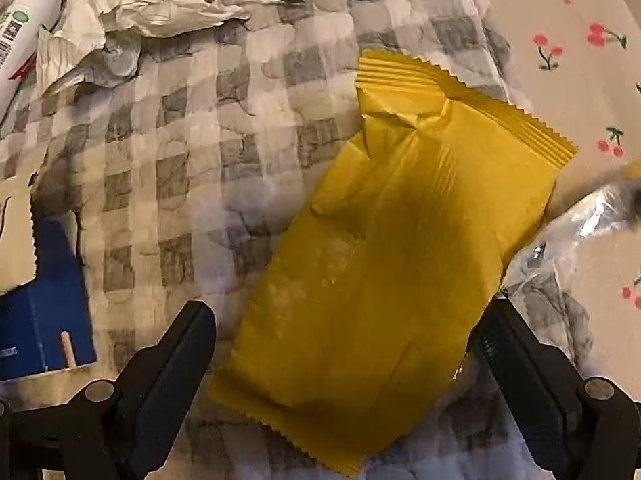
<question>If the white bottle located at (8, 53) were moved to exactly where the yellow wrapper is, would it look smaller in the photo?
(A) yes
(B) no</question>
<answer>(B)</answer>
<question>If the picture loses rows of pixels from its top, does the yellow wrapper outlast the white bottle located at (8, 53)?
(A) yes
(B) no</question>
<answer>(A)</answer>
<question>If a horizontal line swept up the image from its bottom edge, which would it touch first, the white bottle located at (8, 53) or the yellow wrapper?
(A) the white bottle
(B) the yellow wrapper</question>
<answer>(B)</answer>
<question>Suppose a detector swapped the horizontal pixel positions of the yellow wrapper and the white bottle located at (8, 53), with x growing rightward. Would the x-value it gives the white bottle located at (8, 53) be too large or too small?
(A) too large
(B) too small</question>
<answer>(A)</answer>
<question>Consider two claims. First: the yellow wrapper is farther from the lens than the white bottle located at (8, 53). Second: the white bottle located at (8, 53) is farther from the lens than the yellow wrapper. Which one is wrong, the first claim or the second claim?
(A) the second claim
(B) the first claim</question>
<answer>(B)</answer>
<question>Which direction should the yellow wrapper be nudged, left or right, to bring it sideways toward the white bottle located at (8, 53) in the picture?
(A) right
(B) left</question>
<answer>(B)</answer>
